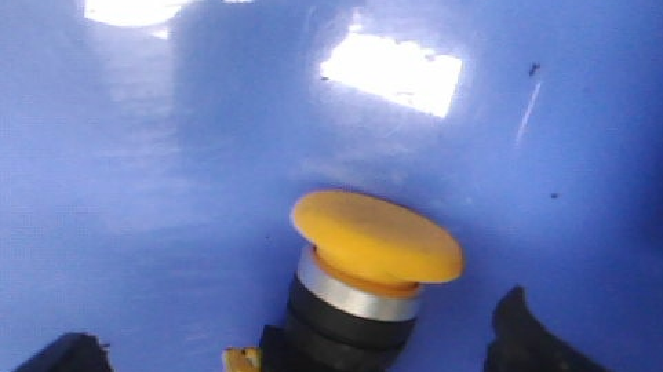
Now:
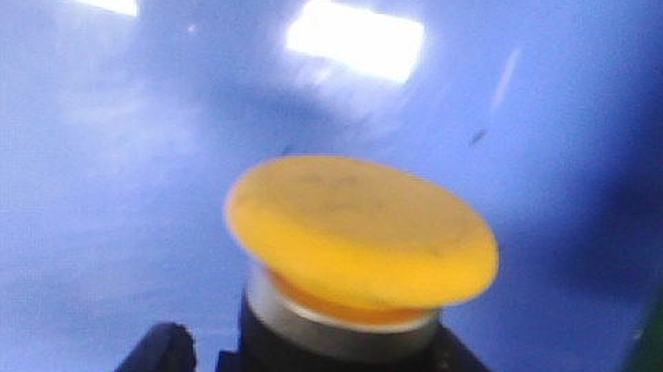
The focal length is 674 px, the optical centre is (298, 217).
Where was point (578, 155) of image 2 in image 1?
[645, 87]
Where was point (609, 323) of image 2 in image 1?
out of view
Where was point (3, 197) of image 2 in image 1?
[21, 115]
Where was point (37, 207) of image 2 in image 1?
[57, 127]
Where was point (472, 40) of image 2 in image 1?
out of view
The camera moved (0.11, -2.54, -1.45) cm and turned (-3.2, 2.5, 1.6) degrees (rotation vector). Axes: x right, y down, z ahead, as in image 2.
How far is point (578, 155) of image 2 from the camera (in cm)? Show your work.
In image 1: (645, 87)
Lens distortion: small
With the camera's turn undone = (645, 87) rotated by (3.2, -2.5, -1.6) degrees = (608, 41)
Shift in y = 41 - 155 = -114 px
Pixels from centre = 41 - 217 = -176 px
Depth = (focal length * move down - pixels from centre * move ahead) / shift = (674 * (-2.54) - (-176) * (-1.45)) / (-114) = (-1711.96 - 255.2) / (-114) = -1967.16 / (-114) = 17.3 cm
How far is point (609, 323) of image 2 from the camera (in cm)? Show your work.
In image 1: out of view, so can't triangulate
Depth by eye: about 19.3 cm
